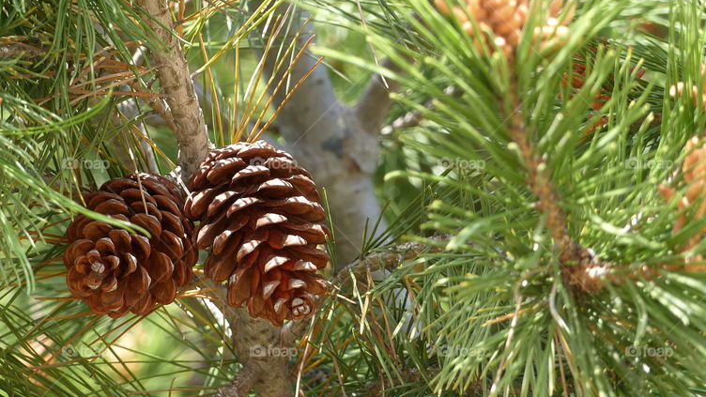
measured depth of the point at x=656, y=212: 47.7 cm.
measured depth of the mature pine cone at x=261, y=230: 57.0 cm.
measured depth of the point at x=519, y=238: 48.3 cm.
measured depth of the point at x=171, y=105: 60.4 cm.
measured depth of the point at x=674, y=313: 46.1 cm.
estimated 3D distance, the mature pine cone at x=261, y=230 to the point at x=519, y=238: 12.6 cm.
